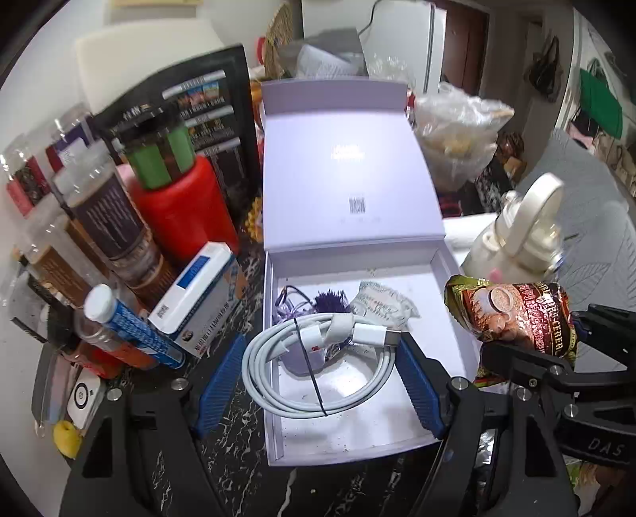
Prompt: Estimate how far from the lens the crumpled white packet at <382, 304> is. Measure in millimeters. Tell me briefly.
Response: About 238 mm.

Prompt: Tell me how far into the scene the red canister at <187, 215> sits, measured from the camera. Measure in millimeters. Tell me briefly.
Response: Maybe 231 mm.

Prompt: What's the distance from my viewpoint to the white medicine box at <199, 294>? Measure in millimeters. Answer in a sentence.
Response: It's 222 mm away.

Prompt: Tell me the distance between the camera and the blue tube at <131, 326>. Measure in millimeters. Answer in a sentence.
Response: It's about 169 mm away.

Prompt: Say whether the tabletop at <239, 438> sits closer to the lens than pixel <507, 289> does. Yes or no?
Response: No.

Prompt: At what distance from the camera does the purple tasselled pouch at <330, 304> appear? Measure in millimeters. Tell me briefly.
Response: Roughly 264 mm.

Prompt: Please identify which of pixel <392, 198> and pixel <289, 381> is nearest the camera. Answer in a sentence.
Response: Pixel <289, 381> is nearer.

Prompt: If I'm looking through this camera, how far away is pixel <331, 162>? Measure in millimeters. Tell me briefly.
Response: 294 mm or so.

